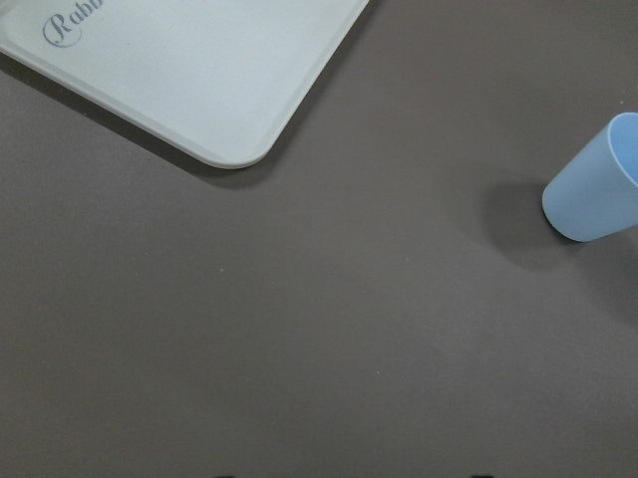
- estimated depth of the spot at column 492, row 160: 390mm
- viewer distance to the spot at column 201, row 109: 332mm
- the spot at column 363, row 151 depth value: 357mm
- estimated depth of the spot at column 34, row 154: 286mm
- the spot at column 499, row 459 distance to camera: 284mm
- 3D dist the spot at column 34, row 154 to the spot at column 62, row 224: 52mm
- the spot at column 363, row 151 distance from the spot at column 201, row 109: 123mm
